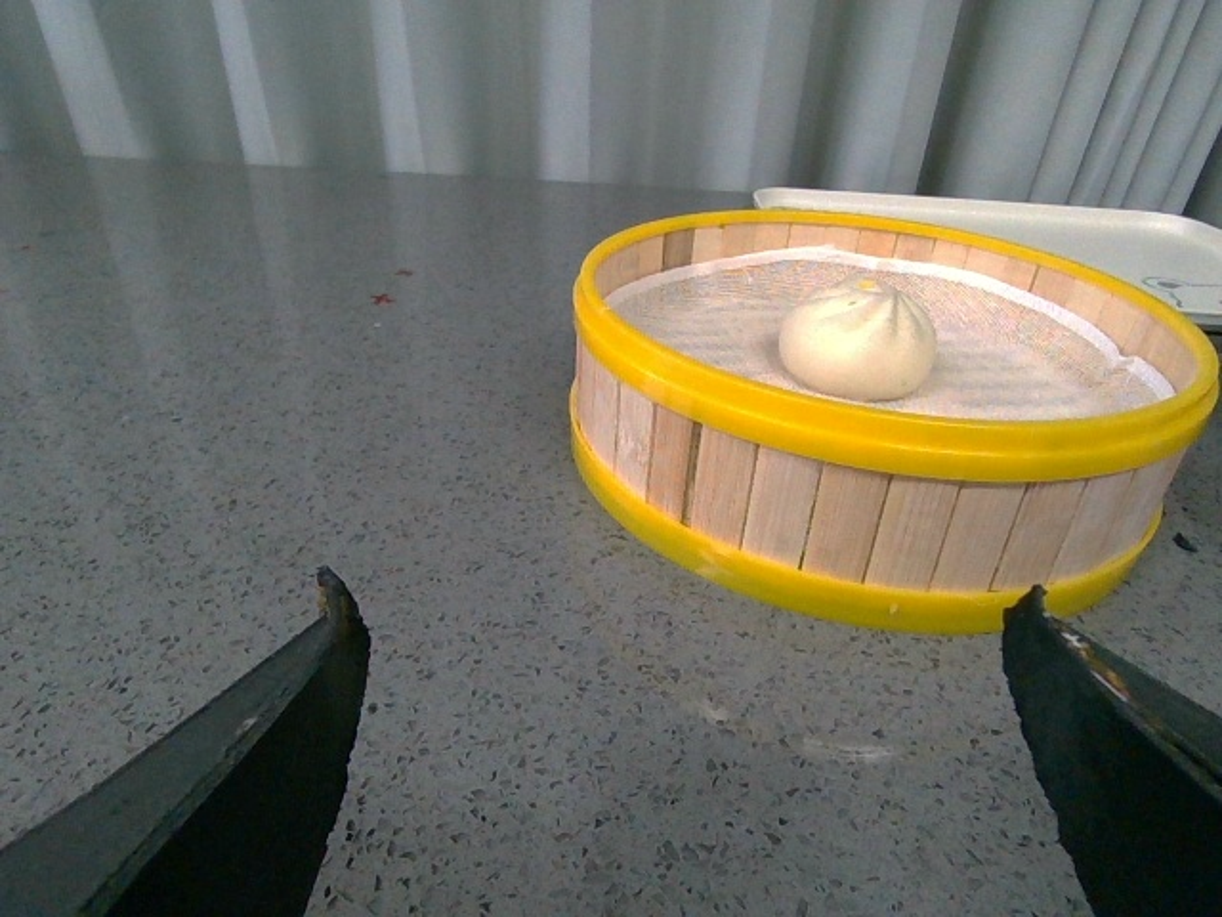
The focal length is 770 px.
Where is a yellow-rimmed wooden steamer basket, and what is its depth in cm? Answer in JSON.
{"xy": [841, 518], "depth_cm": 20.3}
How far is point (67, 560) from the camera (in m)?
0.23
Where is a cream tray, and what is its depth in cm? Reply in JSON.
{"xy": [1146, 237], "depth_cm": 64.8}
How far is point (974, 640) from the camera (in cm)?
21.5
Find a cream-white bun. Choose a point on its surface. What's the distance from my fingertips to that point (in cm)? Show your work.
Where the fingertips would meet: pixel (677, 630), depth ≈ 10.2 cm
Cream-white bun: pixel (858, 342), depth ≈ 26.9 cm
Forward = object depth - fingertip depth = 26.9 - 10.2 = 16.7 cm
Right of the fingertips ≈ 7.9 cm
Down from the fingertips ≈ -6.6 cm
Straight-line distance = sqrt(forward^2 + right^2 + down^2) = sqrt(16.7^2 + 7.9^2 + (-6.6)^2) = 19.6 cm
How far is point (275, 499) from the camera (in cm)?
25.7
